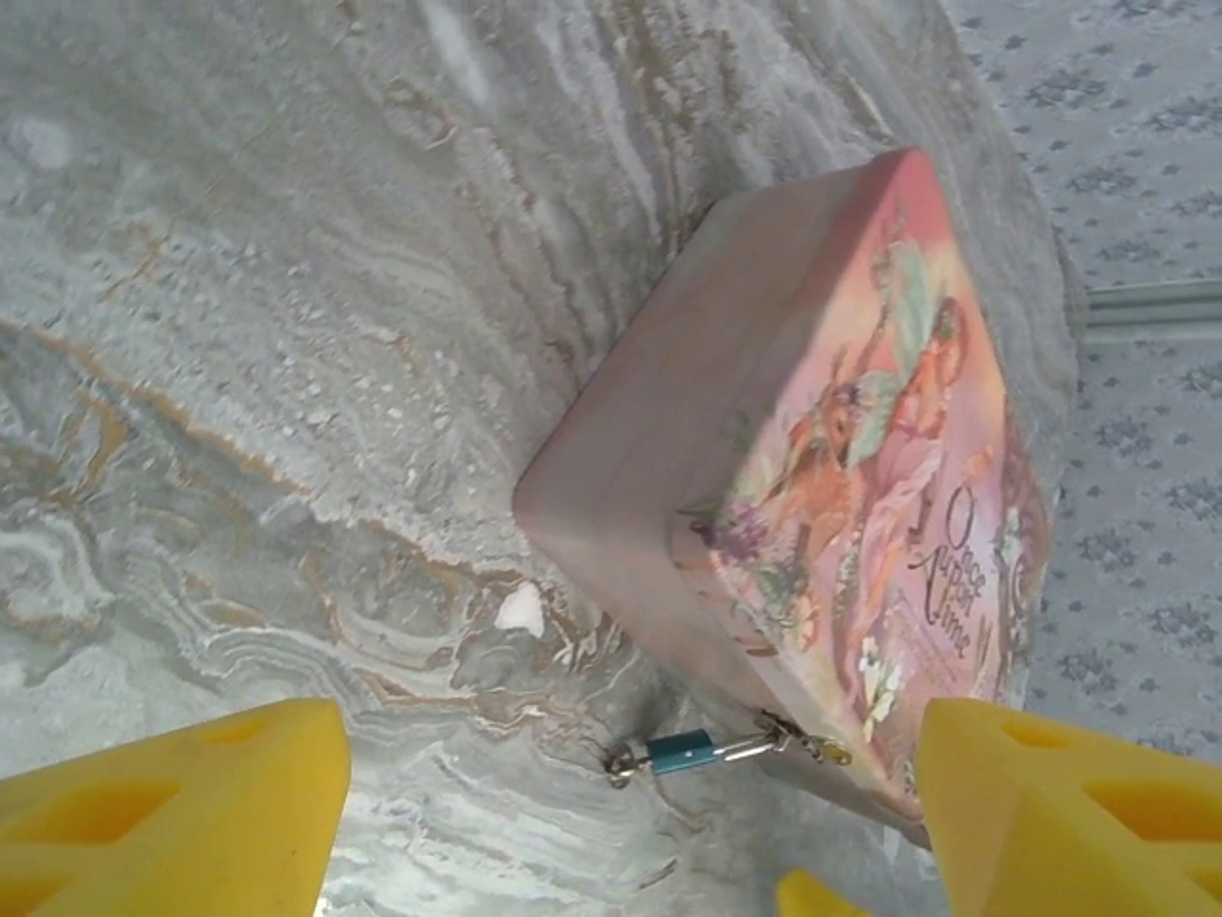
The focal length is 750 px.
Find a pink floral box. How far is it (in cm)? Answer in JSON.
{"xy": [787, 486], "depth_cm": 21.5}
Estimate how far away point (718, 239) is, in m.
0.288
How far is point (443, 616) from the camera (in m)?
0.237
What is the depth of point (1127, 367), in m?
0.740
